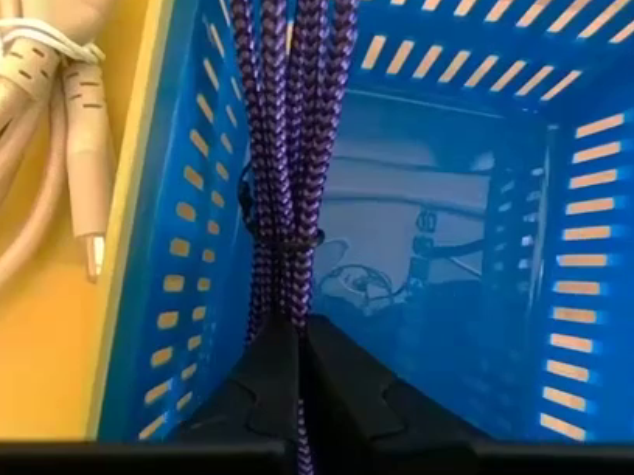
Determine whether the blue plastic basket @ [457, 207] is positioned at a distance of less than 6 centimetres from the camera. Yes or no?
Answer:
No.
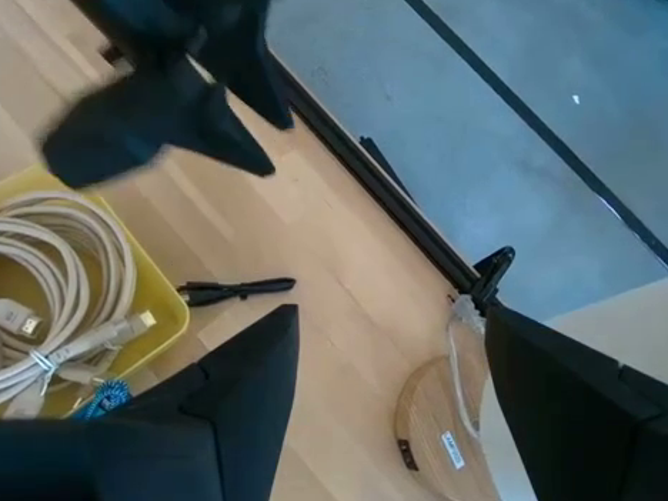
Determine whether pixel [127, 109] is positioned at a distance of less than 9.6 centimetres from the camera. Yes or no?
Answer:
No.
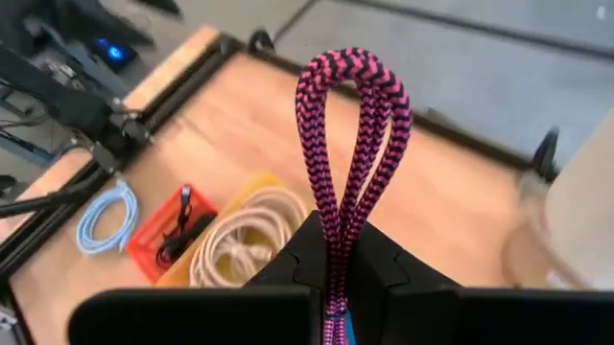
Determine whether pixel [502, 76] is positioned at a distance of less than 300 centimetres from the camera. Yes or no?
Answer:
Yes.
